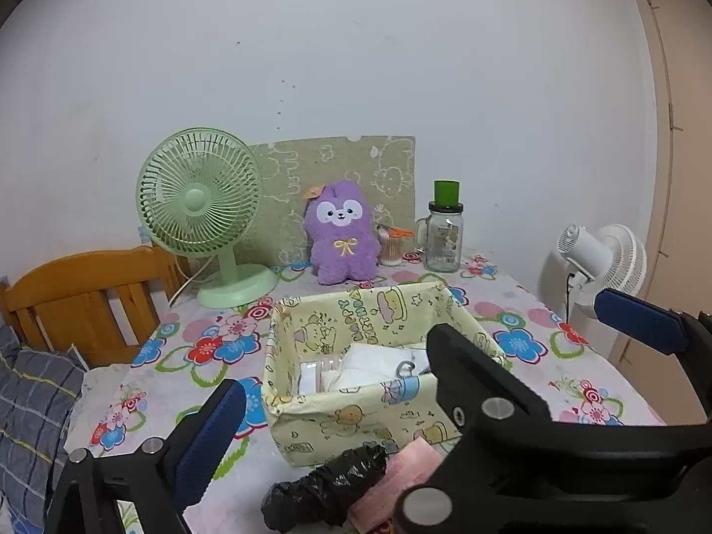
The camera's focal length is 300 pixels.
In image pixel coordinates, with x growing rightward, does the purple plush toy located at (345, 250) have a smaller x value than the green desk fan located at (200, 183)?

No.

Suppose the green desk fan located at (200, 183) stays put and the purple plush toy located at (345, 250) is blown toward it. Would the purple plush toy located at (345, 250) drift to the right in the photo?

No.

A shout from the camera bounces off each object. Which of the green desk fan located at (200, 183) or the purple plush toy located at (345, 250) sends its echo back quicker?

The green desk fan.

